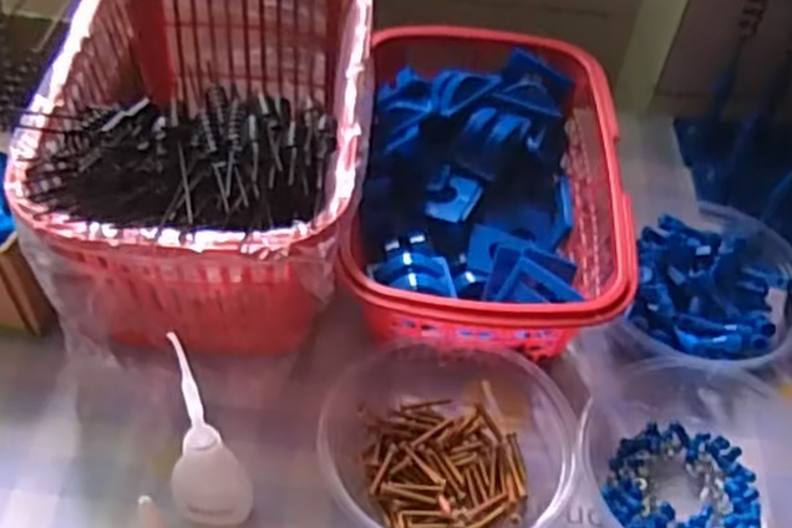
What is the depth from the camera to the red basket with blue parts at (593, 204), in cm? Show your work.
Edge pixels: (489, 30), (489, 349)
True size parallel to the image plane: about 17.9 cm
Size in pixels = 349 - 30 = 319 px
Focal length: about 860 px
Depth = focal length * true size / size in pixels = 860 * 17.9 / 319 = 48.3 cm
